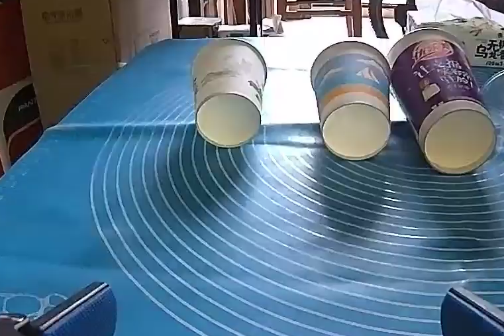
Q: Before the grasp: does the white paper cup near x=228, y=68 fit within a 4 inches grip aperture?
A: Yes
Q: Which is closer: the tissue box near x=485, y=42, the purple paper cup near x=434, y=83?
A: The purple paper cup
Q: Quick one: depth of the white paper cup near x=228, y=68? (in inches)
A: 14.9 inches
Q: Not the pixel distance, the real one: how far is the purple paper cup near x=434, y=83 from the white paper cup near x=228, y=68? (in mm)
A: 157 millimeters
